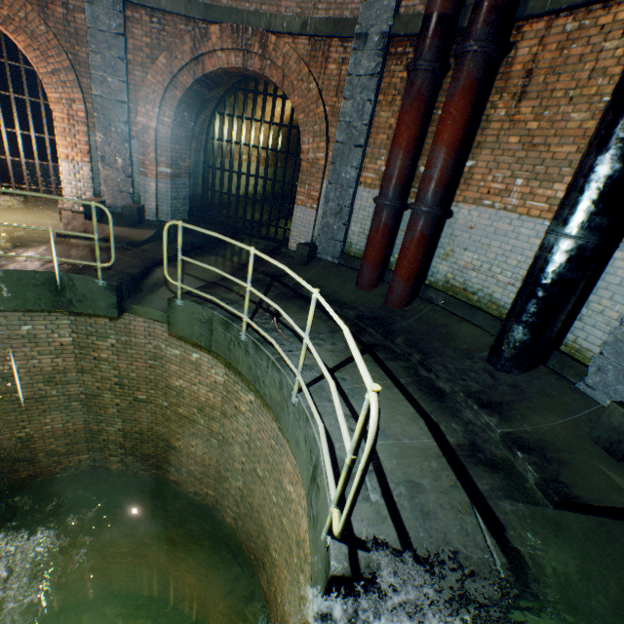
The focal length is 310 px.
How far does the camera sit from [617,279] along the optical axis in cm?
362

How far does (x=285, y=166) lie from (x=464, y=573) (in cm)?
1031

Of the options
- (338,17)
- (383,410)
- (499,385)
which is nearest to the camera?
(383,410)

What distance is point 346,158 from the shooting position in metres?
6.42

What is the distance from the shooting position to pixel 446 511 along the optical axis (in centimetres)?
249

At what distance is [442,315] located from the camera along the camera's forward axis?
17.9ft

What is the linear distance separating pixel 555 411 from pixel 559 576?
73.5 inches

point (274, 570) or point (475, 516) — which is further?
point (274, 570)

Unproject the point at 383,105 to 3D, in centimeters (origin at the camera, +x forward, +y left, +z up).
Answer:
(597, -137, 394)

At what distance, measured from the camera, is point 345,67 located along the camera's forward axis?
616 cm

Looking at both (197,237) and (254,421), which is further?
(197,237)

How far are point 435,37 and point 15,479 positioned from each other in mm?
11564

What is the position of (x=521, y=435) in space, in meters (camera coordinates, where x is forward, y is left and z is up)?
(3.31, -2.22, -1.31)

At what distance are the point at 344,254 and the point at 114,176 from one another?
579cm

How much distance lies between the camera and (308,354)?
4.23m

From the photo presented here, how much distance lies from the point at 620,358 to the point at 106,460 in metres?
9.53

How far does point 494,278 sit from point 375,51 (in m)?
4.59

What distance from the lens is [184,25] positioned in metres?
6.59

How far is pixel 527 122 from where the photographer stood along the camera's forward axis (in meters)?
4.44

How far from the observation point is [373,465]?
9.02ft

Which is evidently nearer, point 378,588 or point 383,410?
point 378,588

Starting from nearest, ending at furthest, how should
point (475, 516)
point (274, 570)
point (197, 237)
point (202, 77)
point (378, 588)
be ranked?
point (378, 588), point (475, 516), point (274, 570), point (202, 77), point (197, 237)

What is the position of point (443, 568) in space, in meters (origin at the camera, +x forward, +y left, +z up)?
(2.15, -0.90, -1.77)
